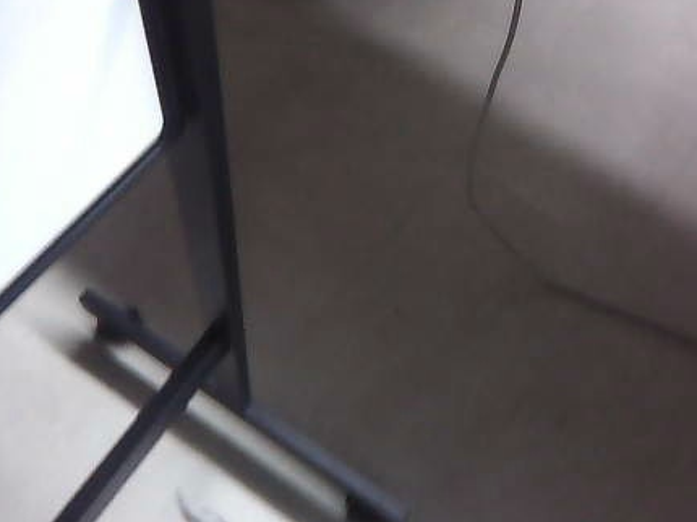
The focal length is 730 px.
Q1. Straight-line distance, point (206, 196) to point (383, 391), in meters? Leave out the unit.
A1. 0.595

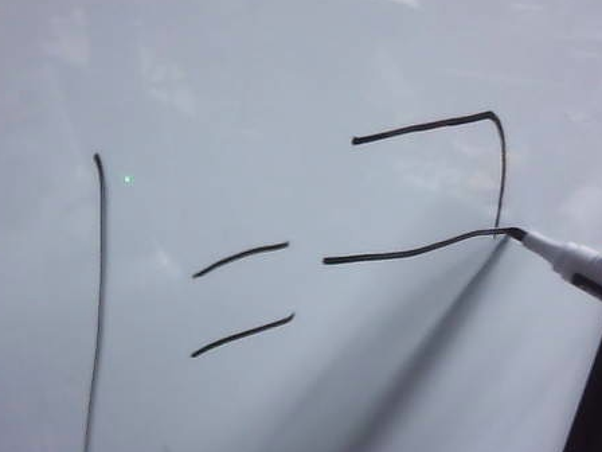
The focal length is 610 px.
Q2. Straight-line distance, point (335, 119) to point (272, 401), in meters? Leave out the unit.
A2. 0.101

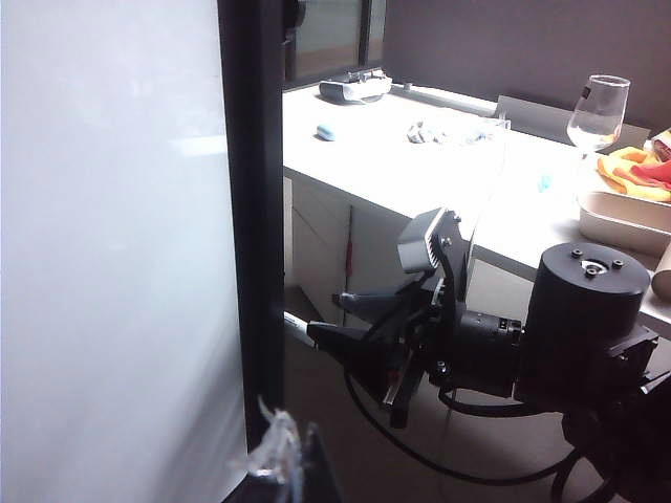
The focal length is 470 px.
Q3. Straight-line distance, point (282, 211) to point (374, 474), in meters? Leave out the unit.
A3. 1.026

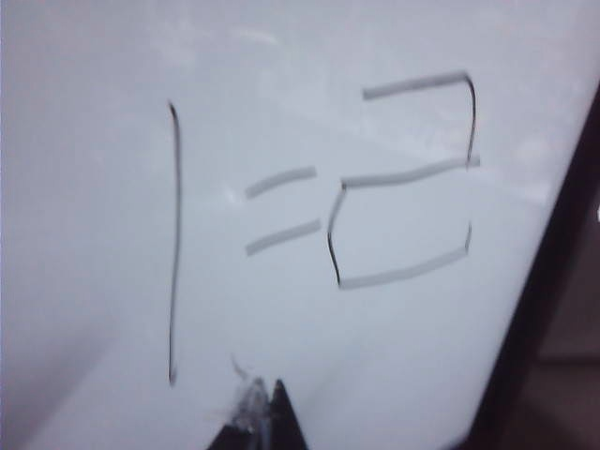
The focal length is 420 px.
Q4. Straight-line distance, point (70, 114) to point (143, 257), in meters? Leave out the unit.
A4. 0.056

